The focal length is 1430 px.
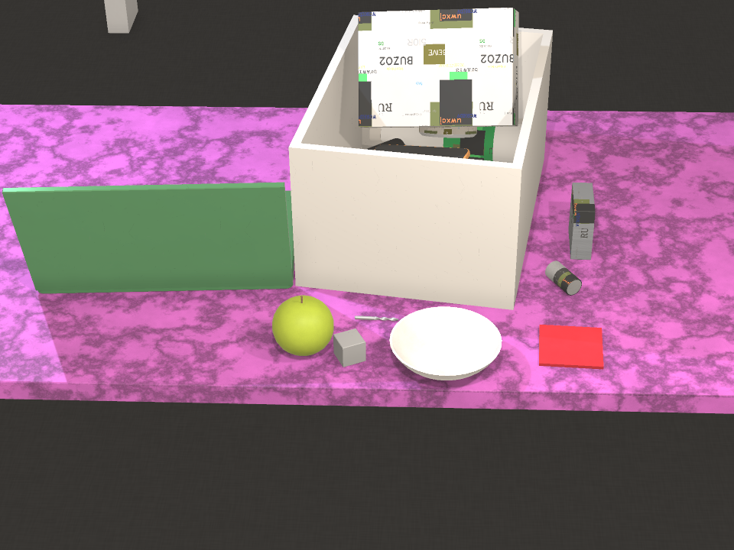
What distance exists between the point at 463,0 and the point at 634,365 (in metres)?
2.970

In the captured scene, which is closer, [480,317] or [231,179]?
[480,317]

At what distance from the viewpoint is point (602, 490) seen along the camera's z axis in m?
2.783

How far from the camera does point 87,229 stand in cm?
184.5

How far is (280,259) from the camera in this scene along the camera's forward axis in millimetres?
1908

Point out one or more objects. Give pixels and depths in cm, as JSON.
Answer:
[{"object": "battery", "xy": [563, 278], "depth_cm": 193.7}, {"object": "cube", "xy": [349, 347], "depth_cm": 181.0}]

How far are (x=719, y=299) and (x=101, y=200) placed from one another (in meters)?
0.829

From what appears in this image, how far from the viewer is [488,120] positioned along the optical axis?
199.3 cm

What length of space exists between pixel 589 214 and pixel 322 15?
106.71 inches

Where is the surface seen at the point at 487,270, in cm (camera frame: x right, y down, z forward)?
(15.9, -0.7, 189.0)

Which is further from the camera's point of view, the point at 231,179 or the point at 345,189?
the point at 231,179

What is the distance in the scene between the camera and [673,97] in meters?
4.070

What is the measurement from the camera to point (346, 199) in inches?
73.67

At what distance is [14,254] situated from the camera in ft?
6.695

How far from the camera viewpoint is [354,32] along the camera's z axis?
211.8cm

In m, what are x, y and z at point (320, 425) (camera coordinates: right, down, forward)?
(-0.095, 0.309, 2.948)

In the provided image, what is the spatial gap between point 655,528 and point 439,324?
1029mm

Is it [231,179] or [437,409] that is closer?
[231,179]
